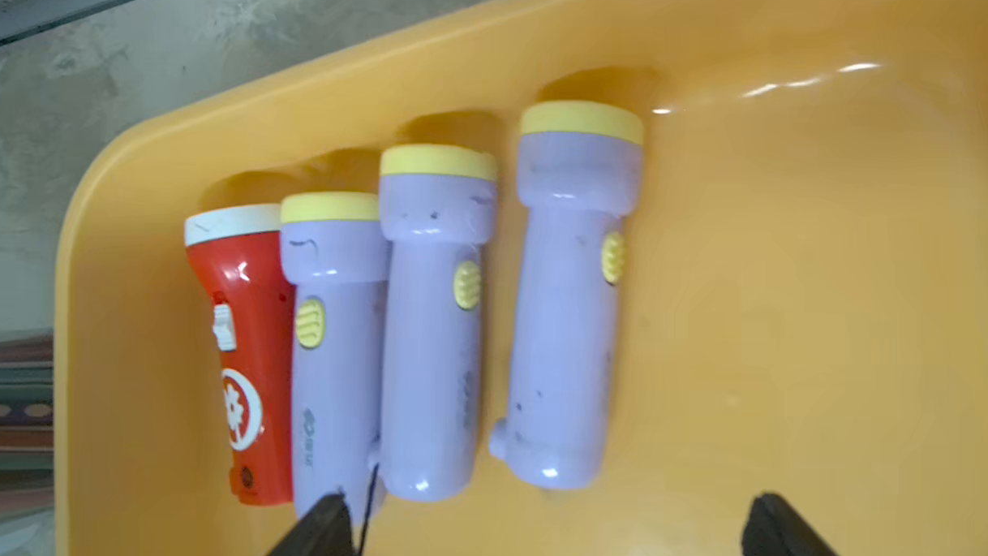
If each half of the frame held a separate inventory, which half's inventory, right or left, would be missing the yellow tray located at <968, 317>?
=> left
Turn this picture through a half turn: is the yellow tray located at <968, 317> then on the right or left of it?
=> left
